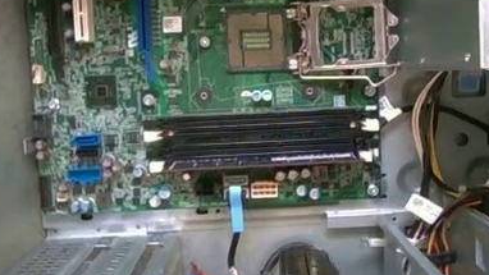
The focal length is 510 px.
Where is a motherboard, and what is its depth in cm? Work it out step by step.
Location: (211, 42)
Endpoints: (30, 38), (387, 31)
Span in the image = √((387 - 30)² + (38 - 31)²) = 357 px
Real span ≈ 24.7 cm
Distance from the camera = focal length × real span / span in the image = 510 × 24.7 / 357 = 35.3 cm
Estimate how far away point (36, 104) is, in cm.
35.6
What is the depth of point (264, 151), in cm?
35.9
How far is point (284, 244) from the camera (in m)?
0.381
